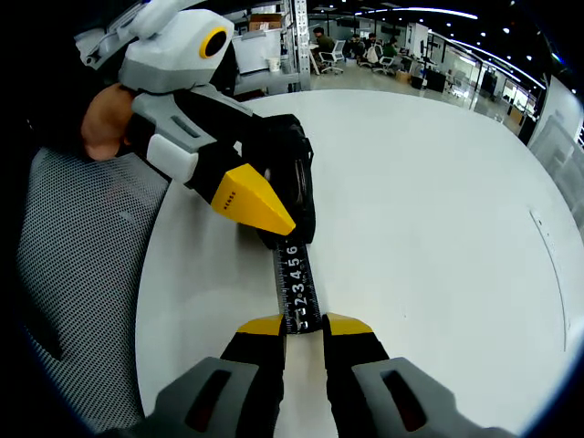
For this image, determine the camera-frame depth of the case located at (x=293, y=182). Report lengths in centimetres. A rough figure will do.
12cm.
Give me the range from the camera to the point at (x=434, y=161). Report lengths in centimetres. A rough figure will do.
22cm.
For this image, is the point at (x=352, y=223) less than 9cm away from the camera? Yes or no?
No.
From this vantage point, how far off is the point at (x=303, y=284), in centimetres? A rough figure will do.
12cm.
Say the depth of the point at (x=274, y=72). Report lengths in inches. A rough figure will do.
31in.
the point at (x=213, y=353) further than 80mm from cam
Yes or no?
Yes.
